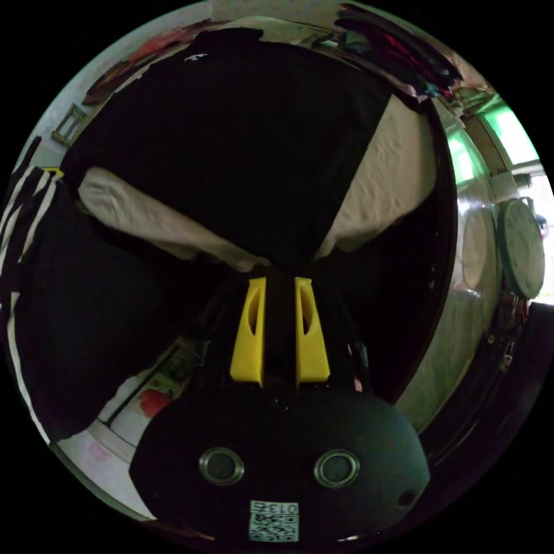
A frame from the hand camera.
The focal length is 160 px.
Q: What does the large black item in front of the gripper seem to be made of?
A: It seems to be made of soft fabric.
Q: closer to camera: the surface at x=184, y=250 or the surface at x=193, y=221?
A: the surface at x=193, y=221
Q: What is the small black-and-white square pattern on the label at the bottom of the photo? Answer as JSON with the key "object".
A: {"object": "QR code"}
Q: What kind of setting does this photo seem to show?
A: It seems to be a dim, cluttered indoor room with light coming in on the right.
